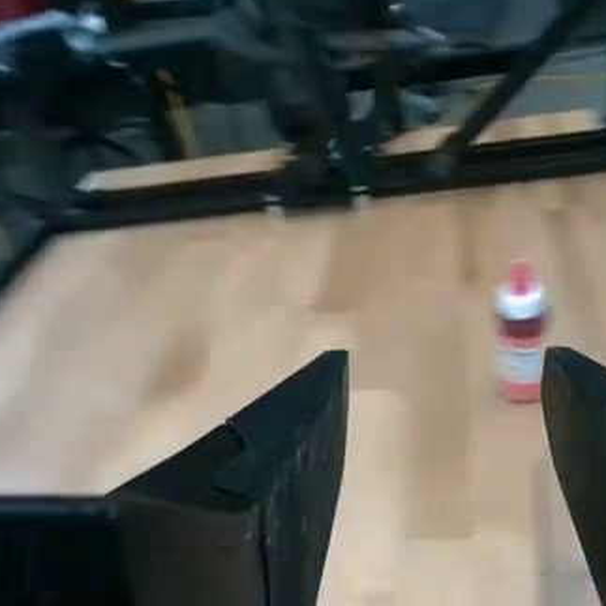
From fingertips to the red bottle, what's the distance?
About 11.9 inches.
